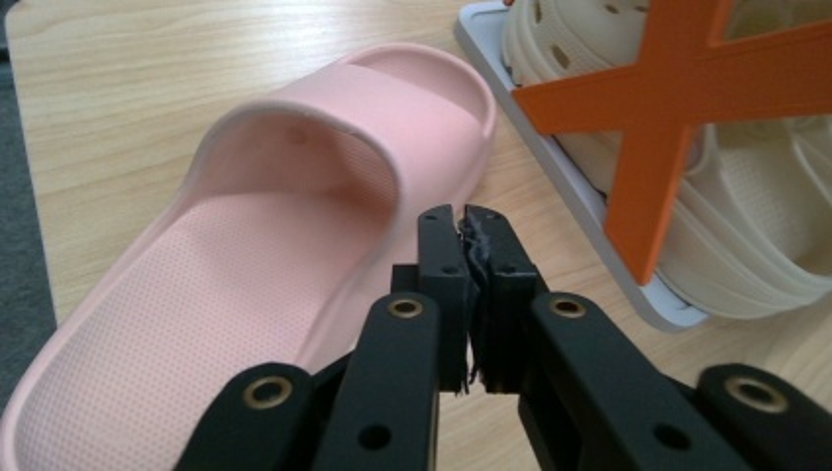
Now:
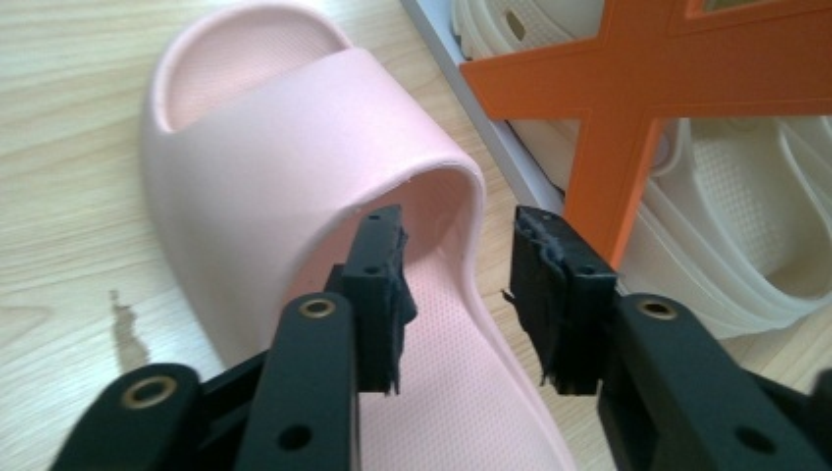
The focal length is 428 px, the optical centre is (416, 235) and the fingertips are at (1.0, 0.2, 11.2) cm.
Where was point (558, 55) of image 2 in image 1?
[602, 79]
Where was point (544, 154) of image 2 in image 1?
[588, 162]
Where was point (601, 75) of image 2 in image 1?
[639, 94]
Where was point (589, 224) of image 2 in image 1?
[631, 221]
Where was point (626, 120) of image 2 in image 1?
[663, 129]
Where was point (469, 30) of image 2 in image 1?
[519, 62]
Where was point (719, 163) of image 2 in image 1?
[741, 168]
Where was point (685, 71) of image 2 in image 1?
[712, 87]
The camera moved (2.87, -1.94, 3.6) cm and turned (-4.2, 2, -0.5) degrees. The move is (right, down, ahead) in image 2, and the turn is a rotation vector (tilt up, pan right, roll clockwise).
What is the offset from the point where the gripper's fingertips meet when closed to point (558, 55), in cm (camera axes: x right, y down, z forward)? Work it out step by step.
Same point in image 1: (602, 79)
Lens distortion: small
With the camera's turn undone = (602, 79) rotated by (4.2, -2, 0.5) degrees = (591, 47)
Shift in x = 591 - 558 = 33 px
Pixels from centre = 591 - 416 = 175 px
Depth = (focal length × move right - pixels from centre × move ahead) / shift = (428 × 2.87 - 175 × 3.6) / 33 = (1228.36 - 630) / 33 = 598.36 / 33 = 18.1 cm
Right of the camera = (x - centre x) × depth / focal length = (558 - 416) × 18.1 / 428 = 6.0 cm
Down from the camera = (y - centre y) × depth / focal length = (55 - 235) × 18.1 / 428 = -7.6 cm
Offset = (right, down, depth) - fingertips = (6.0, -7.6, 18.1) - (1.0, 0.2, 11.2) = (5.0, -7.8, 6.9) cm
Would closing now pinch that exact spot? no
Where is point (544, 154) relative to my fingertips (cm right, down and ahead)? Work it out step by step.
Same point in image 1: (588, 162)
Lens distortion: small
With the camera's turn undone = (588, 162) rotated by (4.2, -2, 0.5) degrees = (574, 132)
Shift in x = 574 - 544 = 30 px
Pixels from centre = 574 - 416 = 158 px
Depth = (focal length × move right - pixels from centre × move ahead) / shift = (428 × 2.87 - 158 × 3.6) / 30 = (1228.36 - 568.8) / 30 = 659.56 / 30 = 22.0 cm
Right of the camera = (x - centre x) × depth / focal length = (544 - 416) × 22.0 / 428 = 6.6 cm
Down from the camera = (y - centre y) × depth / focal length = (154 - 235) × 22.0 / 428 = -4.2 cm
Offset = (right, down, depth) - fingertips = (6.6, -4.2, 22.0) - (1.0, 0.2, 11.2) = (5.6, -4.4, 10.8) cm
Would closing now pinch that exact spot? no
